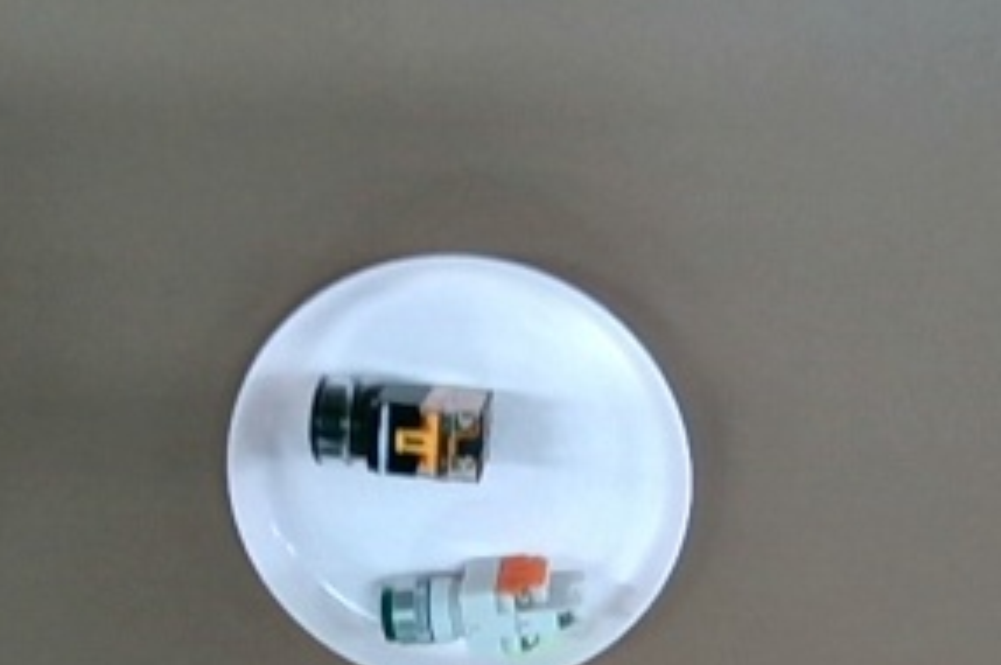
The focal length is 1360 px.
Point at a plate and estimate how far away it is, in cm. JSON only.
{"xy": [589, 467], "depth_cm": 55.3}
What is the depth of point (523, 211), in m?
0.520
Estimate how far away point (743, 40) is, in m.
0.500
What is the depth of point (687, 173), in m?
0.517
